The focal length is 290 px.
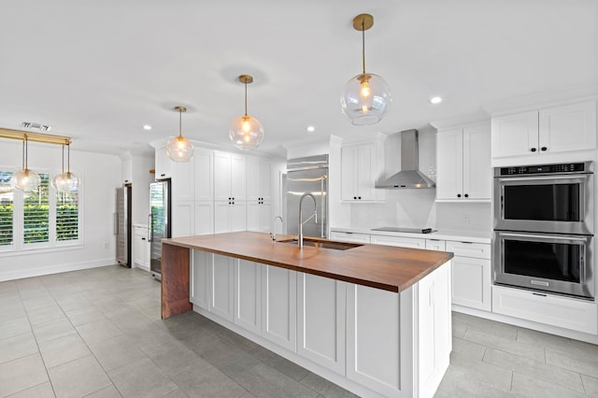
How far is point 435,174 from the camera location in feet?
14.4

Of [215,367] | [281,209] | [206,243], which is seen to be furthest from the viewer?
[281,209]

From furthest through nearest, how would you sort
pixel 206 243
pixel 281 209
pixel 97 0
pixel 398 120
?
pixel 281 209, pixel 398 120, pixel 206 243, pixel 97 0

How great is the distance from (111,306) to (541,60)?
519 cm

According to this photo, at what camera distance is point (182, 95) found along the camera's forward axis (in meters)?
3.01

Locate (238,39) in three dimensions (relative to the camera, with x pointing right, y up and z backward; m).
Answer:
(-0.41, 1.08, -1.99)

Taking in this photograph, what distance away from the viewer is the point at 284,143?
5.41 meters

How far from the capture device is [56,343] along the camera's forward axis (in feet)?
9.35

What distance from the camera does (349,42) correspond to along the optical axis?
6.62 feet

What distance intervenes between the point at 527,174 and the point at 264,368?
10.8ft

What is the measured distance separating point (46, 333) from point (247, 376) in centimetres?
239

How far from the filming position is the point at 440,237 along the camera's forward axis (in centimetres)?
372

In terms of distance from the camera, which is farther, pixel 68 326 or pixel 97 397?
pixel 68 326

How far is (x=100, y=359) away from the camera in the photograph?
254cm

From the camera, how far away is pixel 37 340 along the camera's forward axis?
2.91 meters

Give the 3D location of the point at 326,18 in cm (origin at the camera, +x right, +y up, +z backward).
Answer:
(17, 108, -176)

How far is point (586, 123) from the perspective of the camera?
2.86 m

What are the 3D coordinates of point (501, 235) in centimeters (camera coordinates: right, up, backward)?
(229, -42, -332)

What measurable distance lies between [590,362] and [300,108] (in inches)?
142

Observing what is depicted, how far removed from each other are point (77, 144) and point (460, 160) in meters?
6.32

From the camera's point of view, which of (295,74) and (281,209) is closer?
(295,74)

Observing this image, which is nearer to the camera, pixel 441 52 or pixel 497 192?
pixel 441 52

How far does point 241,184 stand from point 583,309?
5.40 metres
